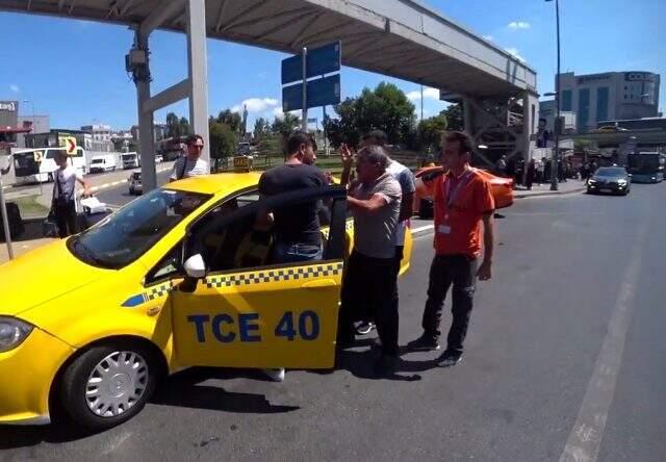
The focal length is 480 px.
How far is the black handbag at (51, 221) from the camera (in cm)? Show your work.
Edge pixels: (51, 208), (50, 237)
Real size ≈ 32.6 cm
Size in the image = √((51 - 50)² + (237 - 208)²) = 29 px
Distance from the camera = focal length × real size / size in the image = 480 × 32.6 / 29 = 539.6 cm
